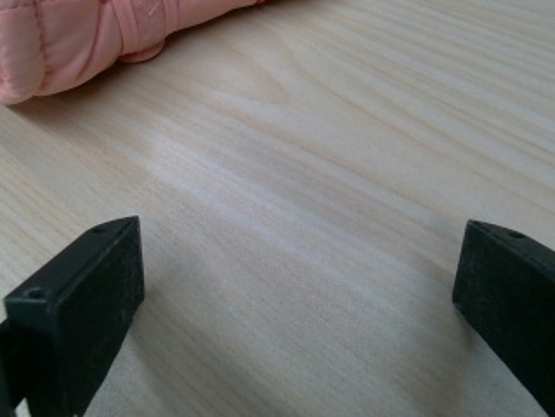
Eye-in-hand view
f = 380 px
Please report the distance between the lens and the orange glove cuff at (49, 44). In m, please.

The camera is 0.097 m from the orange glove cuff at (49, 44).

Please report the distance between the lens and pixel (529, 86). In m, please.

The camera is 0.143 m from pixel (529, 86).

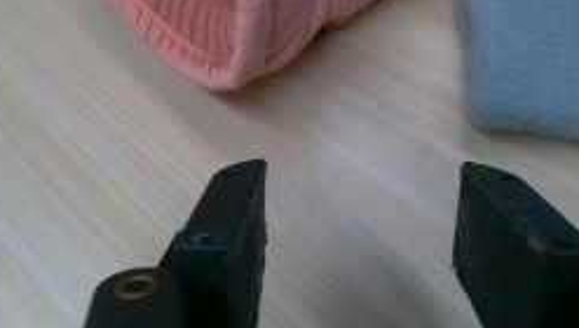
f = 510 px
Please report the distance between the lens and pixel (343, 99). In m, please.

The camera is 0.154 m from pixel (343, 99).

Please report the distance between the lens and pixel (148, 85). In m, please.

The camera is 0.163 m from pixel (148, 85).

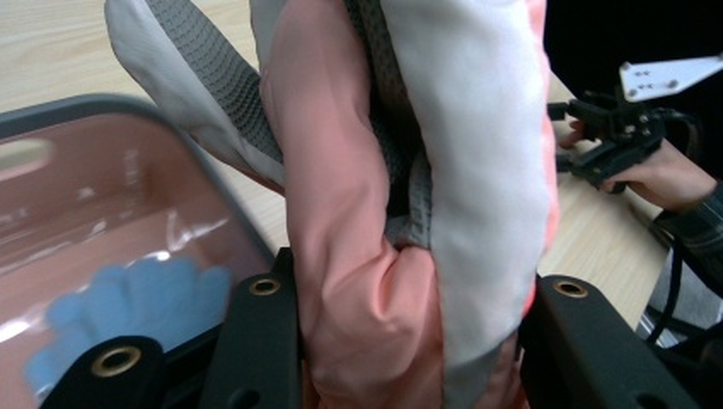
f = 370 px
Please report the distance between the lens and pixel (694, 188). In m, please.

The camera is 0.414 m from pixel (694, 188).

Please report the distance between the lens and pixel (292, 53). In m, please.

The camera is 0.071 m from pixel (292, 53).

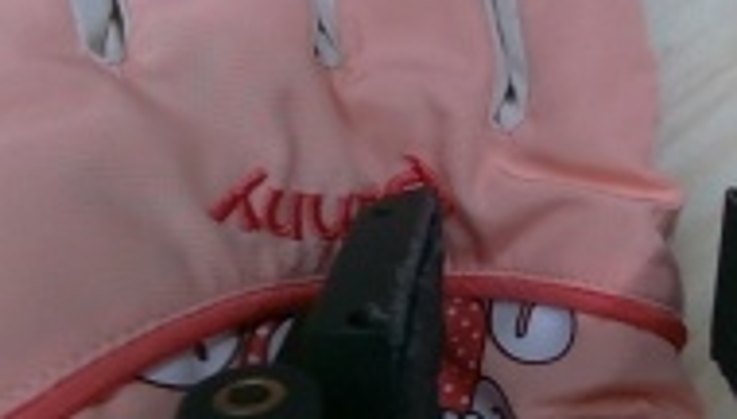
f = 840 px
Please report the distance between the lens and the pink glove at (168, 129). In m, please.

The camera is 0.097 m from the pink glove at (168, 129).

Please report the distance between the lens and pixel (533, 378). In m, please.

The camera is 0.085 m from pixel (533, 378).

